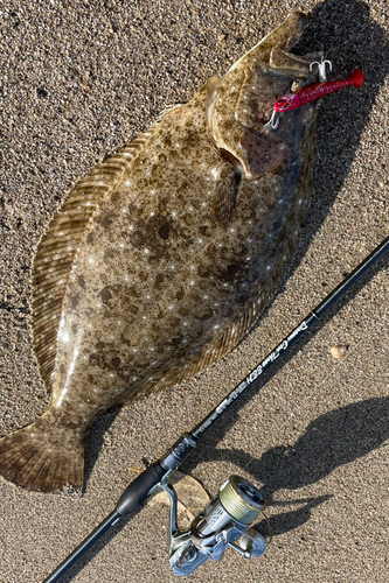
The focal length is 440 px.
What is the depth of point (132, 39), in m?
0.483
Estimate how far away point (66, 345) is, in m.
0.480
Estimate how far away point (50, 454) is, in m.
0.533
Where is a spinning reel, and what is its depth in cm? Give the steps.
Location: (217, 526)
Edge pixels: (169, 556), (262, 498)
Apparent size = sqrt((262 - 169)**2 + (556 - 498)**2) = 110 px
True size ~ 12.6 cm
Distance from the camera = focal length * true size / apparent size = 440 * 12.6 / 110 = 50.4 cm
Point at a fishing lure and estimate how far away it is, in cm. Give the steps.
Location: (312, 95)
Edge pixels: (269, 121), (362, 74)
Apparent size = sqrt((362 - 269)**2 + (121 - 74)**2) = 104 px
True size ~ 10.2 cm
Distance from the camera = focal length * true size / apparent size = 440 * 10.2 / 104 = 43.2 cm
